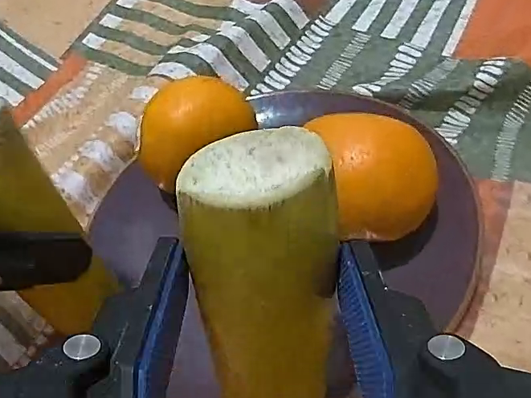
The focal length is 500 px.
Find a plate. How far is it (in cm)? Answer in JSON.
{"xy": [430, 262], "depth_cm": 20.2}
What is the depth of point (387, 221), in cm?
19.1
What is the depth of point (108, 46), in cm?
40.3
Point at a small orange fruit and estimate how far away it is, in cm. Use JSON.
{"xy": [189, 114], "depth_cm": 23.6}
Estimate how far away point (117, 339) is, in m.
0.082
